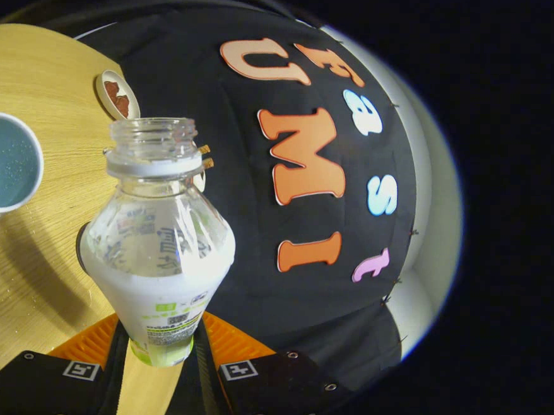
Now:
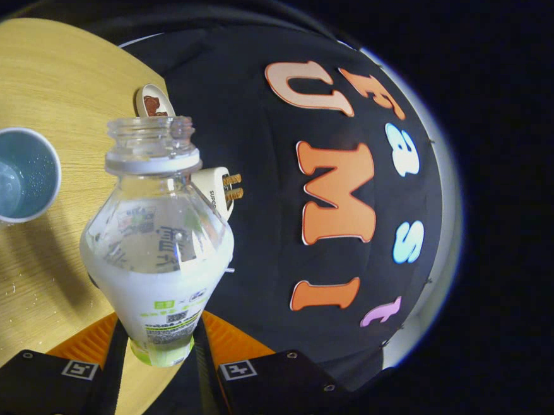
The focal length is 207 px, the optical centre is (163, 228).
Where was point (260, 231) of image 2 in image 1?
[234, 198]
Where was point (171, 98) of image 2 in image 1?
[128, 81]
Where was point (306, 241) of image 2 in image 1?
[280, 202]
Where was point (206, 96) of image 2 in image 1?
[161, 75]
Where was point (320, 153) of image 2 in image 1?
[281, 119]
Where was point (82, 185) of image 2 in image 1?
[57, 173]
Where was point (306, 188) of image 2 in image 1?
[272, 152]
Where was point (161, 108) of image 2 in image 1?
[120, 91]
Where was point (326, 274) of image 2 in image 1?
[306, 232]
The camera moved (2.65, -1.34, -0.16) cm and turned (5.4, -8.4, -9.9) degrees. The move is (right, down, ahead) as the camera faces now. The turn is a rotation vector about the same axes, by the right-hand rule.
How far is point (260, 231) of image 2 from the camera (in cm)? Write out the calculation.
Same point in image 1: (234, 198)
Lens distortion: too large to triangulate
Estimated depth ~ 61.8 cm
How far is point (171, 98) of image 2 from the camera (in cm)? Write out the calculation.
Same point in image 1: (128, 81)
Lens distortion: too large to triangulate
Estimated depth ~ 67.5 cm
